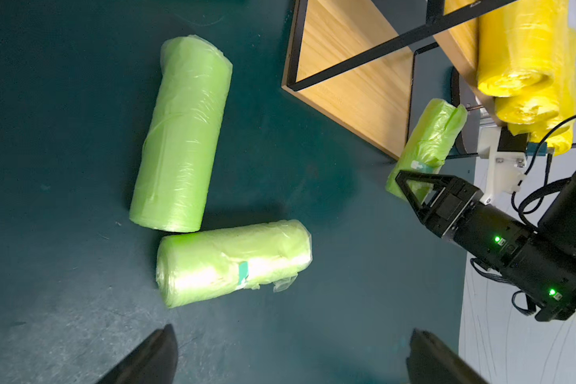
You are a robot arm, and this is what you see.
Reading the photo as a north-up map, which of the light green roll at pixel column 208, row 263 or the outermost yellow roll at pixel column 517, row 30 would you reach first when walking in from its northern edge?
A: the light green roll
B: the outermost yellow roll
B
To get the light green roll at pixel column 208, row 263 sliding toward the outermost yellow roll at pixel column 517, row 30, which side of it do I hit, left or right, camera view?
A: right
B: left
B
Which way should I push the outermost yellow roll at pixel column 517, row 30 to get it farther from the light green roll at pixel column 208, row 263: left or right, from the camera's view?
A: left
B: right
B
